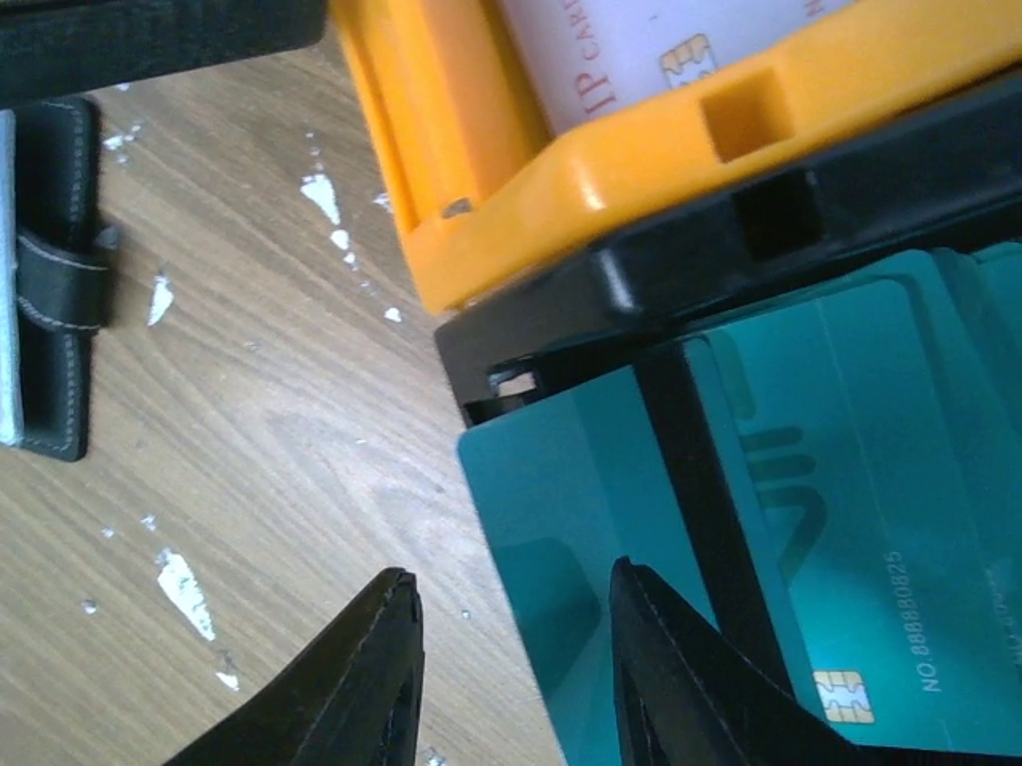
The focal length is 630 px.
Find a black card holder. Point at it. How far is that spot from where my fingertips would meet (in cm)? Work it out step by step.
Where the fingertips would meet: pixel (516, 600), depth: about 9.6 cm
Black card holder: pixel (61, 272), depth: about 16.2 cm
Forward = object depth - fingertip depth = 16.2 - 9.6 = 6.6 cm
Right of the fingertips: about -11.9 cm
Down from the fingertips: about -6.3 cm
Total distance = sqrt(forward^2 + right^2 + down^2) = sqrt(6.6^2 + (-11.9)^2 + (-6.3)^2) = 15.0 cm
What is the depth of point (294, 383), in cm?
16.6
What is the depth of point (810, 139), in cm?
5.6
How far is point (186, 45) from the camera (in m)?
0.094
